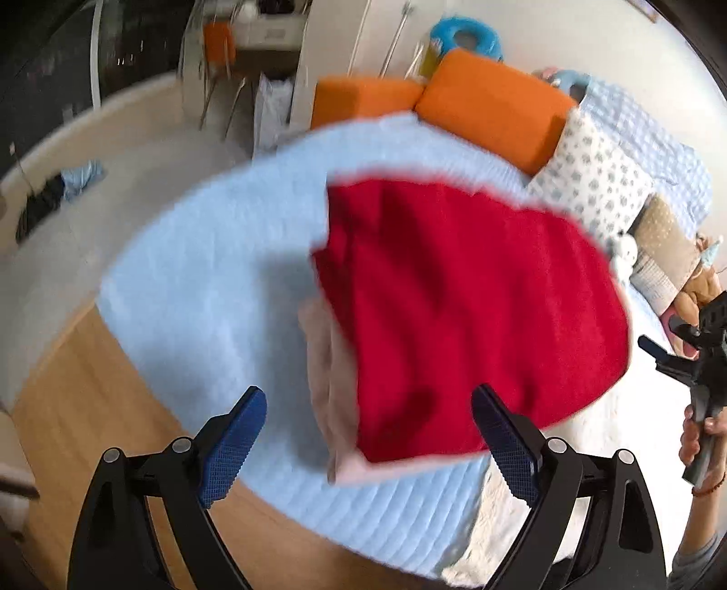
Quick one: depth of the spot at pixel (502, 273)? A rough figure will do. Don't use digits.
nineteen centimetres
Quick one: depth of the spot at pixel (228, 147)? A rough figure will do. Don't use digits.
one hundred twenty-five centimetres
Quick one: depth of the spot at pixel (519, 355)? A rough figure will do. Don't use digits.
eighteen centimetres
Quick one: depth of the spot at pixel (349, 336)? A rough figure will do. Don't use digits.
nineteen centimetres
